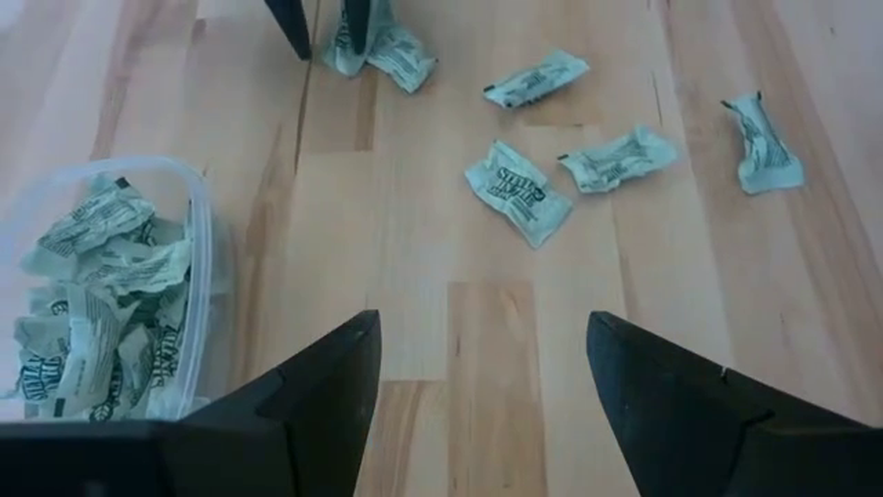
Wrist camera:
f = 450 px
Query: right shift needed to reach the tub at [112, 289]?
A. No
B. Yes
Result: A
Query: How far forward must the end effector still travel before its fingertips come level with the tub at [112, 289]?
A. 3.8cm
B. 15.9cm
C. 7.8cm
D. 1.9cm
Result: C
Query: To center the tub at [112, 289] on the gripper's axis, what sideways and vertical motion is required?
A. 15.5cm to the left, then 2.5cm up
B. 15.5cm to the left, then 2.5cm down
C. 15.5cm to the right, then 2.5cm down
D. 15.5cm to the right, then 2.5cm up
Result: B
